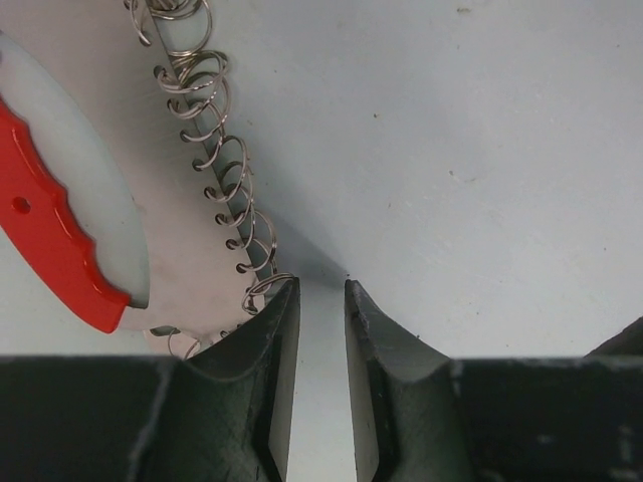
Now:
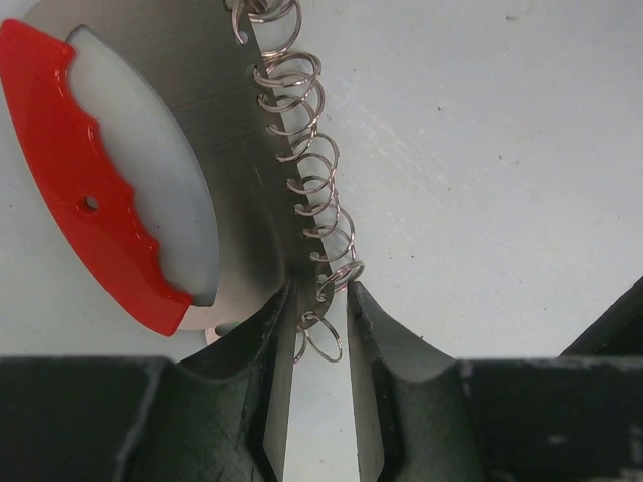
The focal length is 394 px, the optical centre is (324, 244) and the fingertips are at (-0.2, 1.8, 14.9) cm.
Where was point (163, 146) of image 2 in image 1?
[85, 149]
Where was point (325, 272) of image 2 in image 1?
[253, 282]
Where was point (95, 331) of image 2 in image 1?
[43, 324]
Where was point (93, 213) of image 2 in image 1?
[27, 212]
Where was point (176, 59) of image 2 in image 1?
[85, 62]
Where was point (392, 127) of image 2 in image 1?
[322, 134]
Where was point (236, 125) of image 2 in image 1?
[151, 130]
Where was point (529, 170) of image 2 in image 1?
[488, 189]
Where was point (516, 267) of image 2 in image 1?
[473, 297]
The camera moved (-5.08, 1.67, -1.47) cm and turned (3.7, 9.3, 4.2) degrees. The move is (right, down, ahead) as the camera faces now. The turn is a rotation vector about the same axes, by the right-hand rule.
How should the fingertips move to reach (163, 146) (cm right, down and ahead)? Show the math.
Match in image 1: (85, 149)
Lens distortion: small
Without the rotation = (85, 149) rotated by (-3.7, -9.3, -4.2) degrees = (-15, 188)
Disparity in x = -15 - 163 = -178 px
Pixels from centre = -15 - 324 = -339 px
Depth = (focal length * move right - pixels from centre * move ahead) / disparity = (394 * (-5.08) - (-339) * (-1.47)) / (-178) = (-2001.52 - 498.33) / (-178) = -2499.85 / (-178) = 14.0 cm
Right of the camera = (x - centre x) * depth / focal length = (163 - 324) * 14.0 / 394 = -5.7 cm
Down from the camera = (y - centre y) * depth / focal length = (146 - 244) * 14.0 / 394 = -3.5 cm
From the fingertips = (right, down, depth) - fingertips = (-5.7, -3.5, 14.0) - (-0.2, 1.8, 14.9) = (-5.5, -5.3, -0.9) cm
If I closed now, would that point be between the fingertips? no
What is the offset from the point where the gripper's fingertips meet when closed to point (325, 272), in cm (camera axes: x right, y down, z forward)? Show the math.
Match in image 1: (253, 282)
Lens distortion: small
Without the rotation = (253, 282) rotated by (-3.7, -9.3, -4.2) degrees = (188, 318)
Disparity in x = 188 - 325 = -137 px
Pixels from centre = 188 - 324 = -136 px
Depth = (focal length * move right - pixels from centre * move ahead) / disparity = (394 * (-5.08) - (-136) * (-1.47)) / (-137) = (-2001.52 - 199.92) / (-137) = -2201.44 / (-137) = 16.1 cm
Right of the camera = (x - centre x) * depth / focal length = (325 - 324) * 16.1 / 394 = 0.0 cm
Down from the camera = (y - centre y) * depth / focal length = (272 - 244) * 16.1 / 394 = 1.1 cm
From the fingertips = (right, down, depth) - fingertips = (0.0, 1.1, 16.1) - (-0.2, 1.8, 14.9) = (0.2, -0.7, 1.2) cm
If I closed now, would that point be between the fingertips? maybe
